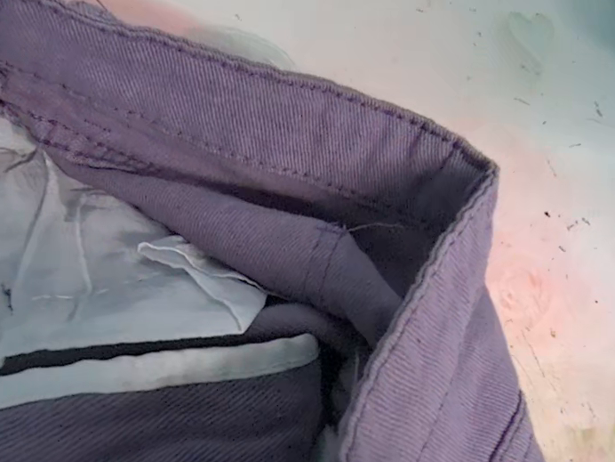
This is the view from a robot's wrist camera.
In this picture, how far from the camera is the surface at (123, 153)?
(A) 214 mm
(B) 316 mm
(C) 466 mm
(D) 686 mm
A
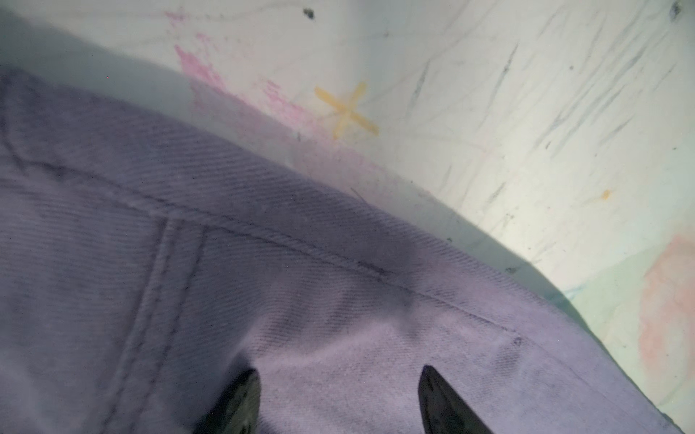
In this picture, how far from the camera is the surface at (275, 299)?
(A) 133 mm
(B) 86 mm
B
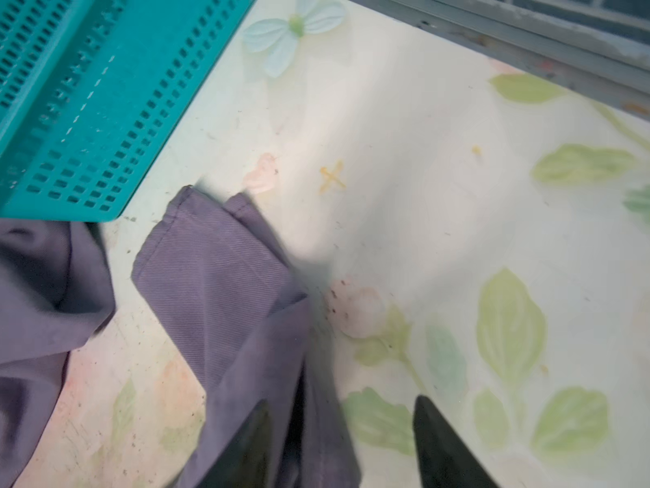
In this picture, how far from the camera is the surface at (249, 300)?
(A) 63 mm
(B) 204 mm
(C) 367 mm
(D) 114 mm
B
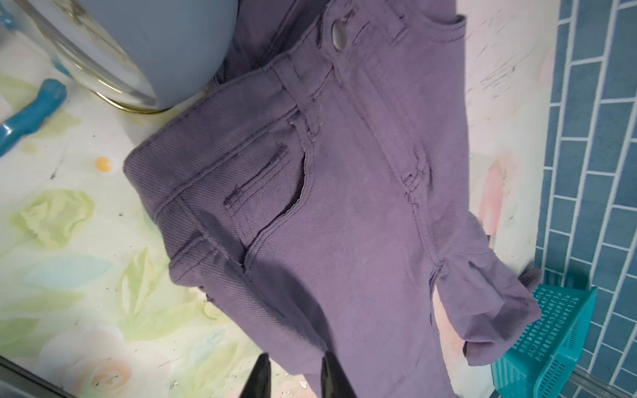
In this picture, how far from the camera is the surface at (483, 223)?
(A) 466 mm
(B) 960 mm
A
